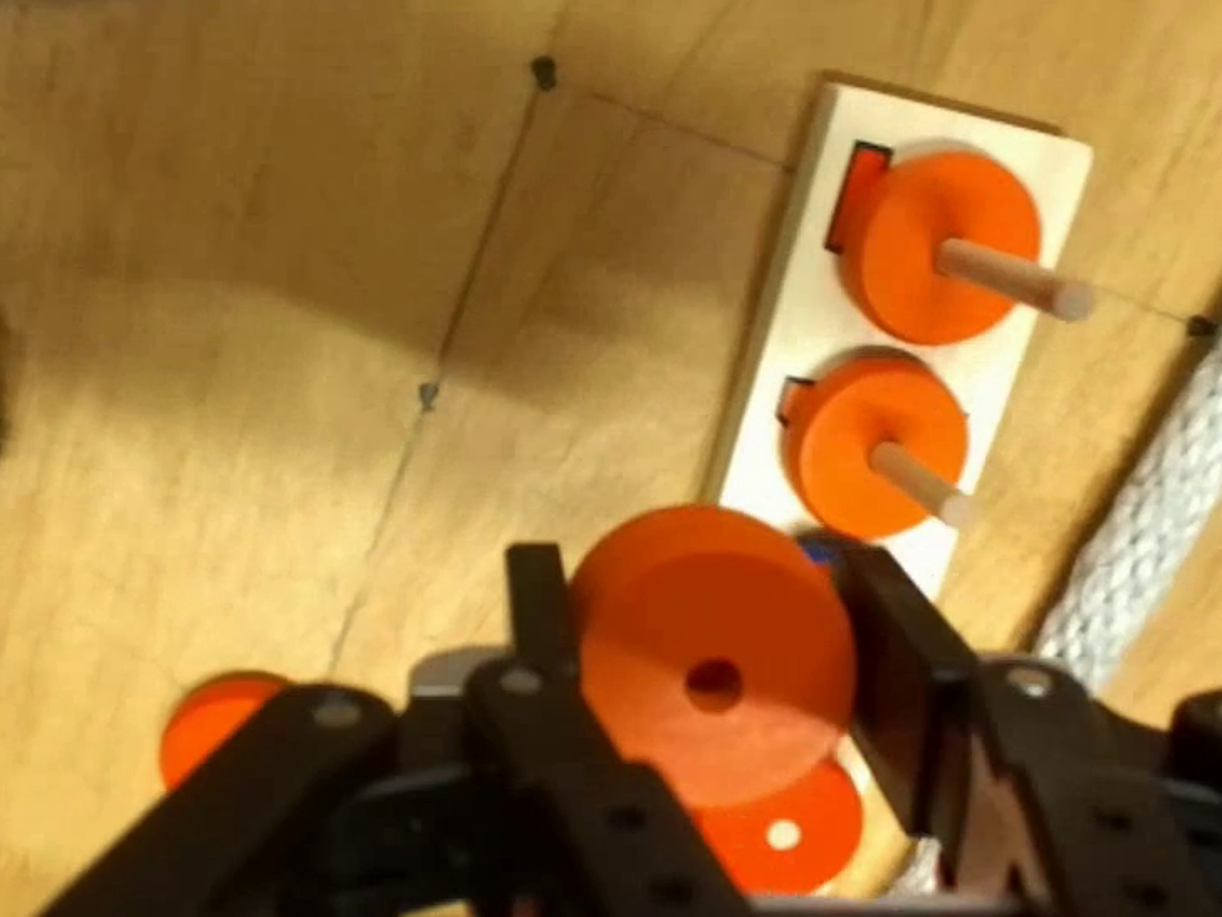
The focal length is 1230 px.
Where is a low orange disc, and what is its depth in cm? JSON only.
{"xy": [717, 642], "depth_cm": 15.3}
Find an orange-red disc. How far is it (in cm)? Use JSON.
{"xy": [882, 402], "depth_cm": 24.1}
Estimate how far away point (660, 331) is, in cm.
25.6
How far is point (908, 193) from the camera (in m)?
0.229
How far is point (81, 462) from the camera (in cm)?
25.4
